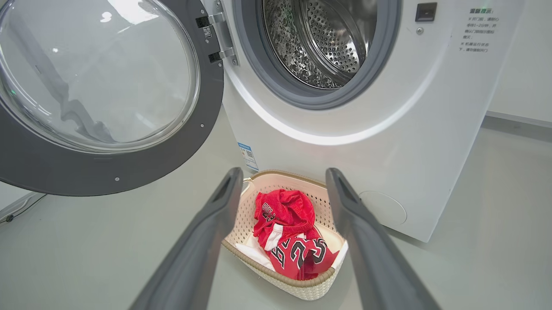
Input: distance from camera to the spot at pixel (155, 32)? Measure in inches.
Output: ~13.6 inches
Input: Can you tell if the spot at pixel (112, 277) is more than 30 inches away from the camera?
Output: no
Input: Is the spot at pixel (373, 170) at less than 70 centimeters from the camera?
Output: yes
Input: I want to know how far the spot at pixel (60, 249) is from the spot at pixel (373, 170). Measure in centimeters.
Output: ~89.3 centimeters
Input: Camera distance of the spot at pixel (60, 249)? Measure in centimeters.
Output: ~61.2 centimeters
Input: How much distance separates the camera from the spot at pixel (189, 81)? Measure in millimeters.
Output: ~416 millimeters
